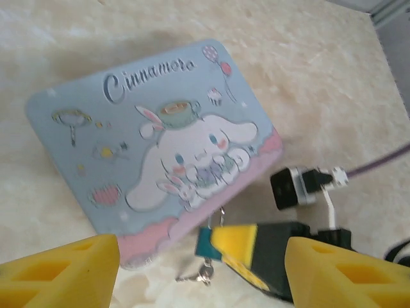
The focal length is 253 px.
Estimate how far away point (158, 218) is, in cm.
16.7
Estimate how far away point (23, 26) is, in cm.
23.9
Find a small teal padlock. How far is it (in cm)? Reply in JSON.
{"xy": [205, 244], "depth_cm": 21.4}
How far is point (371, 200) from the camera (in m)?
0.387
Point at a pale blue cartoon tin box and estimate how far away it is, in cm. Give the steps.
Location: (160, 135)
Edge pixels: (116, 67), (208, 216)
Apparent span = sqrt((208 - 116)^2 + (216 - 67)^2) = 175 px
True span ≈ 12.7 cm
Distance from the camera = focal length * true span / apparent span = 253 * 12.7 / 175 = 18.4 cm
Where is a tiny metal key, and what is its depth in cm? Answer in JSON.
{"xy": [200, 274], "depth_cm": 24.5}
